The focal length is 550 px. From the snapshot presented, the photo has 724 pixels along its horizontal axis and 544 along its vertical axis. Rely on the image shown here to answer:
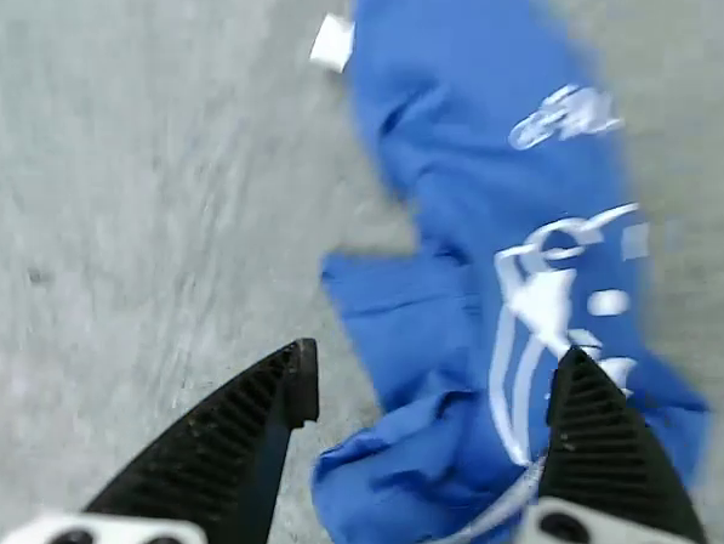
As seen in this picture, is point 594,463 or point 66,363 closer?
point 594,463

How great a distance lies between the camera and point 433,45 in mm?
251

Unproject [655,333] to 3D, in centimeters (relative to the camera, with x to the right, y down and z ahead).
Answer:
(14.0, 2.9, 27.2)

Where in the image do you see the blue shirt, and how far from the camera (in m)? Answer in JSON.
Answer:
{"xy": [486, 222], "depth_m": 0.242}

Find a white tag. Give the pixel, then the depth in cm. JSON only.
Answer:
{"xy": [330, 38], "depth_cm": 25.9}

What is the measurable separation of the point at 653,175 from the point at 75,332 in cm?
28.3

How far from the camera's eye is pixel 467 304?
0.786ft

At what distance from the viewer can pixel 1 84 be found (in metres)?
0.252

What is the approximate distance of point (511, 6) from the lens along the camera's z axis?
0.254m

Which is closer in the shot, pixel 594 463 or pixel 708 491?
pixel 594 463

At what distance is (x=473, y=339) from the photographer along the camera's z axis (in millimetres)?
236

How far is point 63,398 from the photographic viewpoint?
10.14 inches

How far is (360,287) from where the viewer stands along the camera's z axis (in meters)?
0.249

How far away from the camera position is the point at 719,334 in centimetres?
27.3

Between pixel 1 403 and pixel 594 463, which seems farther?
pixel 1 403

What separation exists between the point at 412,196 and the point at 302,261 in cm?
6.0

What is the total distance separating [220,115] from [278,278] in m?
0.081

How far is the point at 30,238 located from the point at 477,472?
22.5 centimetres

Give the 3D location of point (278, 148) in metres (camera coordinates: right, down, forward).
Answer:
(-0.040, -0.058, 0.259)
